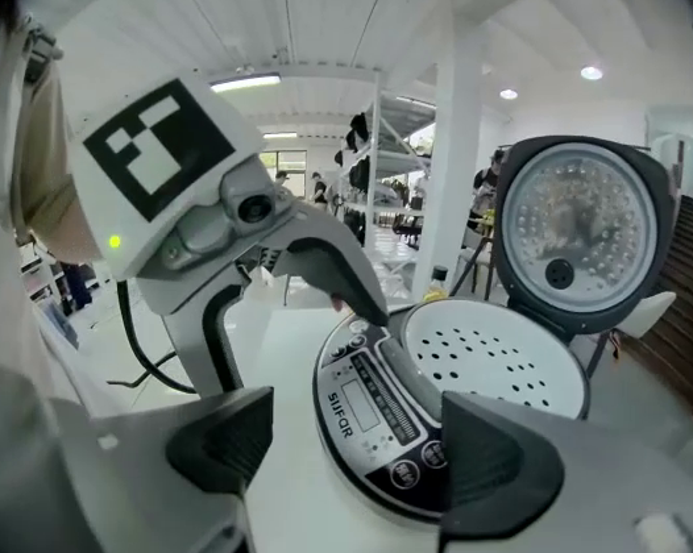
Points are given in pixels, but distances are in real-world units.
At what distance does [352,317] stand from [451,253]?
1430 mm

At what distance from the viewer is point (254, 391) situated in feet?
0.200

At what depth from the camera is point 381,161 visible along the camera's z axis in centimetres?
155.7

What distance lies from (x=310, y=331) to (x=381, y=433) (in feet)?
1.440

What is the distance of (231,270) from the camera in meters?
0.119

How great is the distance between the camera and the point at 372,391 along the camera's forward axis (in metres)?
0.124

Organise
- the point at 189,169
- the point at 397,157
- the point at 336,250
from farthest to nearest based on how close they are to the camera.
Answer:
the point at 397,157 > the point at 336,250 > the point at 189,169

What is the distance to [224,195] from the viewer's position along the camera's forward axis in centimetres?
10.4

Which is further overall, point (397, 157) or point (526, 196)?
point (397, 157)

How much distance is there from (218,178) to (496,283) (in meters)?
2.945

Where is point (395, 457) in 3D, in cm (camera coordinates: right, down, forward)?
(2.7, 10.1, 8.3)

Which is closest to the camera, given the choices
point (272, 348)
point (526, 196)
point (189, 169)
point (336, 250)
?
point (189, 169)

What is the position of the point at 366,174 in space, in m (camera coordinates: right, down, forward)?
(0.144, -0.752, 1.380)

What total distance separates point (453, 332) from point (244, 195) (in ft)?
1.034

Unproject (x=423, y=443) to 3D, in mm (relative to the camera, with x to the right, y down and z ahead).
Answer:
(44, 95, 86)

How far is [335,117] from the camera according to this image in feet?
12.084

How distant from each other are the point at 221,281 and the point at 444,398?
0.135 meters

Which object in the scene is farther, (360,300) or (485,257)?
(485,257)

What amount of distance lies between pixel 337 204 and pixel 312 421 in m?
2.735

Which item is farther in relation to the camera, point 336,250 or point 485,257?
point 485,257

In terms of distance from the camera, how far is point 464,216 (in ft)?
4.201

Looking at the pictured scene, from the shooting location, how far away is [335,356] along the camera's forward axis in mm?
163

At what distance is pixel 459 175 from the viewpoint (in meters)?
1.163
